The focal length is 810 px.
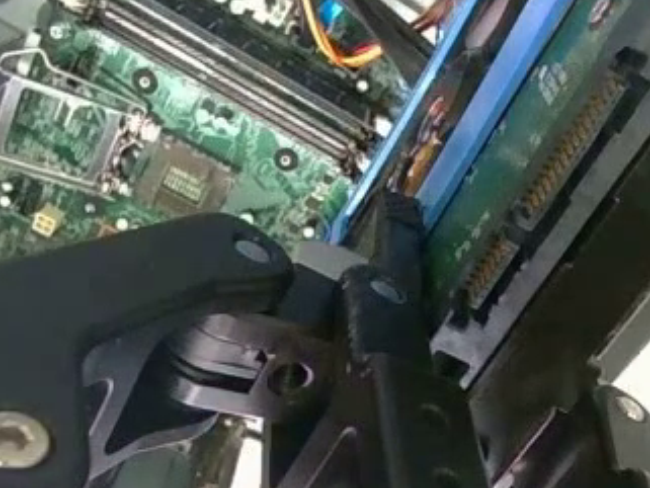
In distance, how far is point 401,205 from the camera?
0.514 ft

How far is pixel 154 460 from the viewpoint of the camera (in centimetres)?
43.3

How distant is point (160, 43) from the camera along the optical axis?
37.7cm

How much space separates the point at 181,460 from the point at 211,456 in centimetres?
1.6

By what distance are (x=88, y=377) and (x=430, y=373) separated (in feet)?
0.13

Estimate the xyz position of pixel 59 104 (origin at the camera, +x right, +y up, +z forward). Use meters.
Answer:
(-0.126, 0.066, 0.407)

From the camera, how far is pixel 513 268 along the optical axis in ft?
0.40

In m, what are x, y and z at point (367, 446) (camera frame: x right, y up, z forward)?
(0.005, -0.021, 0.084)

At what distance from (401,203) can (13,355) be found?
0.09 metres

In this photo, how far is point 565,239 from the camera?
11.9cm

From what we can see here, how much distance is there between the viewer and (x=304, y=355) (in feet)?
0.35

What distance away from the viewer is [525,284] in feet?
0.40

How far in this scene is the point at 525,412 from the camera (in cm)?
12.6

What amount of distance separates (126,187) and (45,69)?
66 millimetres

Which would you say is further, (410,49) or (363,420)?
(410,49)

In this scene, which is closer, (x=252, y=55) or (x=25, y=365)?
(x=25, y=365)

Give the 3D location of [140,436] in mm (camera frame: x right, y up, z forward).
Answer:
(-22, -23, 97)

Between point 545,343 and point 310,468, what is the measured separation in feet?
0.15

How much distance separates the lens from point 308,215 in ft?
1.38

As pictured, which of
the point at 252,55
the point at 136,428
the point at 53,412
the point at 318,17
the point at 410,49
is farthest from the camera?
the point at 252,55

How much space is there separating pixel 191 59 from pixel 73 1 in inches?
2.10

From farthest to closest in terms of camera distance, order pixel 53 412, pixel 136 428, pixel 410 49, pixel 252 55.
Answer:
pixel 252 55 > pixel 410 49 > pixel 136 428 > pixel 53 412

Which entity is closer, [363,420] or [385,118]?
[363,420]
